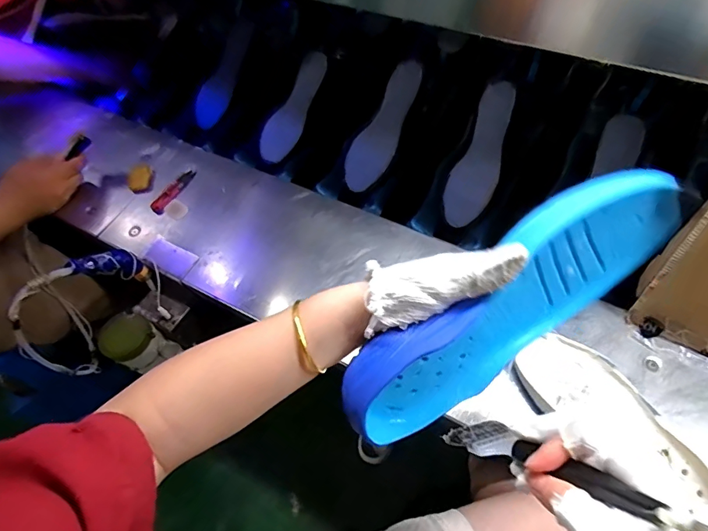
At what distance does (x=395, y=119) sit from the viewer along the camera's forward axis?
2.652ft

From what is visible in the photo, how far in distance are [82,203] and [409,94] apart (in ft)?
2.03

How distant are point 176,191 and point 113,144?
0.21 m

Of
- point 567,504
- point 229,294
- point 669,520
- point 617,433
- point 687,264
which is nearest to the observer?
point 669,520

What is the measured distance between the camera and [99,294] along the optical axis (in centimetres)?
89.6

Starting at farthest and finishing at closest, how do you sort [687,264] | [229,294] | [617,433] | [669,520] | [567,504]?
1. [229,294]
2. [617,433]
3. [687,264]
4. [567,504]
5. [669,520]

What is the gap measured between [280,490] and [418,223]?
0.83m

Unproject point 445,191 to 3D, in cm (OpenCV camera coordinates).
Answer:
(16.1, -12.9, 75.9)

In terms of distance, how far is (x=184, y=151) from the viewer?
0.84m

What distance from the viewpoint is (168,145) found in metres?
0.86

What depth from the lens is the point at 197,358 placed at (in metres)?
0.34

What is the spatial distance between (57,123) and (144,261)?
0.58m

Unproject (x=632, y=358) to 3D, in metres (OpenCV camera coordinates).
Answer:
(0.352, 0.117, 0.539)

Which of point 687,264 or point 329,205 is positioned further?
point 329,205

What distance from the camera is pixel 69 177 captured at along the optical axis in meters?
0.75

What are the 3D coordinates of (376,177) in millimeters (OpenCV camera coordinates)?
(42, -159, 799)

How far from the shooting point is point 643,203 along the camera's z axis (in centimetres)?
29.9

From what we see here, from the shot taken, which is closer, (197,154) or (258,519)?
(197,154)

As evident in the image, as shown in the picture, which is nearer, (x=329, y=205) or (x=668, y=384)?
(x=668, y=384)

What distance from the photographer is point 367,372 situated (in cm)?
32.1

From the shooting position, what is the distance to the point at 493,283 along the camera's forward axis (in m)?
0.29

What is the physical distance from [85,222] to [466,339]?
71.3 cm

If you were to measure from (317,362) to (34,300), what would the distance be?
0.70m
